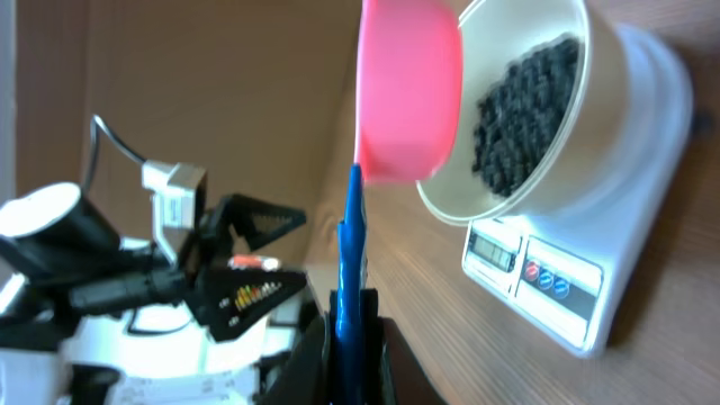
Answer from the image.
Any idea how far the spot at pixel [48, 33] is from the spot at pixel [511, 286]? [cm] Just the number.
107.5
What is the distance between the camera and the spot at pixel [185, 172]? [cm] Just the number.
29.2
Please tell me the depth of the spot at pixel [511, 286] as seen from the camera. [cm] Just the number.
31.0
